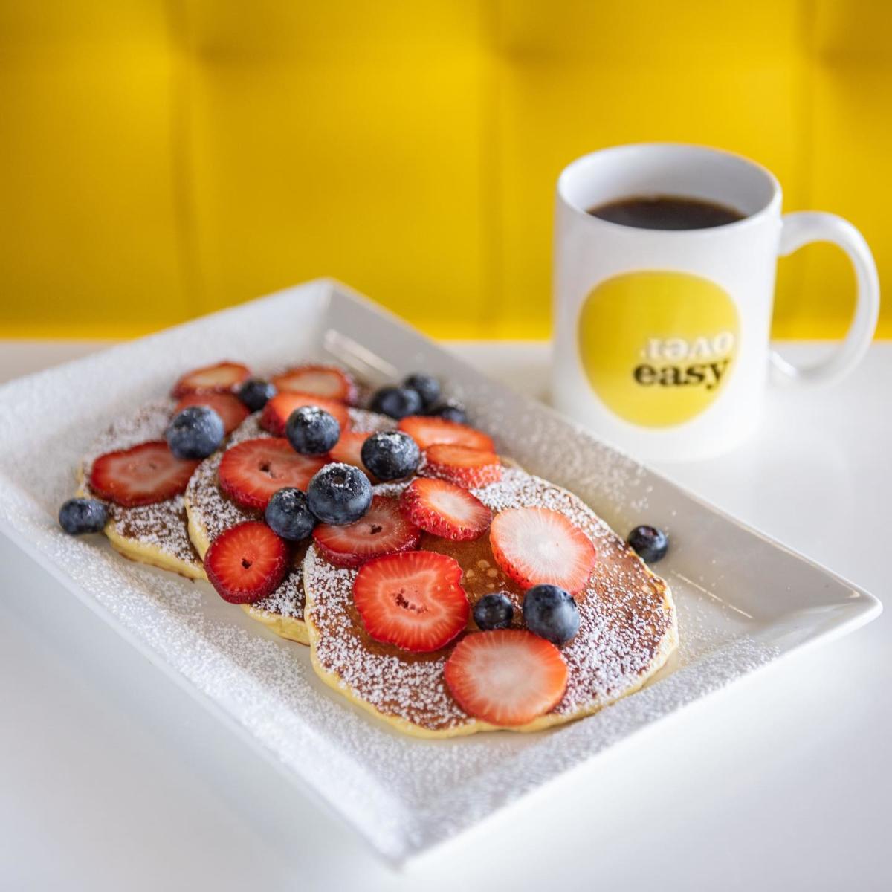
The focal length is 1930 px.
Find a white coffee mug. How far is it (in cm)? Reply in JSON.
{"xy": [681, 300], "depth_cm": 66.1}
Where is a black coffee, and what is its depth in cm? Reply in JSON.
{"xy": [665, 213], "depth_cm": 69.6}
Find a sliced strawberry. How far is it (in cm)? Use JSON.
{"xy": [505, 676], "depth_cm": 56.2}
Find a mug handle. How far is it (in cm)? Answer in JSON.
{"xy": [865, 303], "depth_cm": 69.1}
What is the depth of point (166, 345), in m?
0.732
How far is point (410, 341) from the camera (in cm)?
73.4
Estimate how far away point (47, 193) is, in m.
0.922
